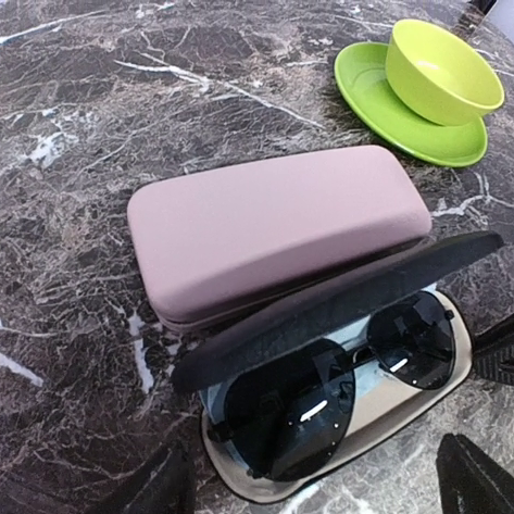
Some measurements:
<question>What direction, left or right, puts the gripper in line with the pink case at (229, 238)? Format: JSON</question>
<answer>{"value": "left"}</answer>
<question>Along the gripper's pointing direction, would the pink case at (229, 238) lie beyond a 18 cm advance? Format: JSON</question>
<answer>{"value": false}</answer>
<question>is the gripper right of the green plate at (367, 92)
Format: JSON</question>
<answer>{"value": false}</answer>
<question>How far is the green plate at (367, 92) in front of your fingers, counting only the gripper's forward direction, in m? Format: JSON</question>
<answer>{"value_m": 0.256}</answer>
